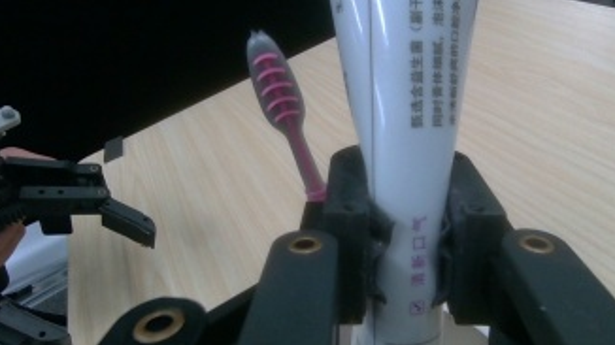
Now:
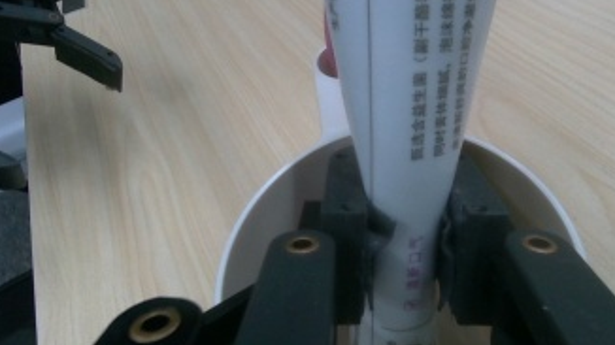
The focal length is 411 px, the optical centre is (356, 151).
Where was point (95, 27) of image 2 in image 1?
[130, 175]
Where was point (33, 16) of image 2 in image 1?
[86, 194]
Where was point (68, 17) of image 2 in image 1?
[108, 165]
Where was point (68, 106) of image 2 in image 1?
[105, 255]
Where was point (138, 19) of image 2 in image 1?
[167, 166]
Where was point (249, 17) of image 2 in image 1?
[262, 161]
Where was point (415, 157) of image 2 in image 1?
moved
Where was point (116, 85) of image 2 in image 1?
[149, 244]
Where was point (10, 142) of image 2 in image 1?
[48, 253]
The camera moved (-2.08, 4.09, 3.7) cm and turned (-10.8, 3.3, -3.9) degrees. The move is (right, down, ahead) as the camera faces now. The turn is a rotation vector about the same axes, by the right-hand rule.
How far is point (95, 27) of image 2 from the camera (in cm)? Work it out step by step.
In image 1: (130, 175)
Lens distortion: small
With the camera's turn undone = (130, 175) rotated by (10.8, -3.3, 3.9) degrees = (97, 80)
Parallax in y = 80 − 27 = 53 px
Pixels from centre = 80 − 151 = -71 px
Depth = (focal length × move down − pixels from centre × move ahead) ÷ parallax = (411 × 4.09 − (-71) × 3.7) ÷ 53 = (1680.99 − (-262.7)) ÷ 53 = 1943.69 ÷ 53 = 36.7 cm
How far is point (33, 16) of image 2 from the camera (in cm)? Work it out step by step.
In image 1: (86, 194)
Lens distortion: small
With the camera's turn undone = (86, 194) rotated by (10.8, -3.3, 3.9) degrees = (50, 96)
Parallax in y = 96 − 16 = 80 px
Pixels from centre = 96 − 151 = -55 px
Depth = (focal length × move down − pixels from centre × move ahead) ÷ parallax = (411 × 4.09 − (-55) × 3.7) ÷ 80 = (1680.99 − (-203.5)) ÷ 80 = 1884.49 ÷ 80 = 23.6 cm
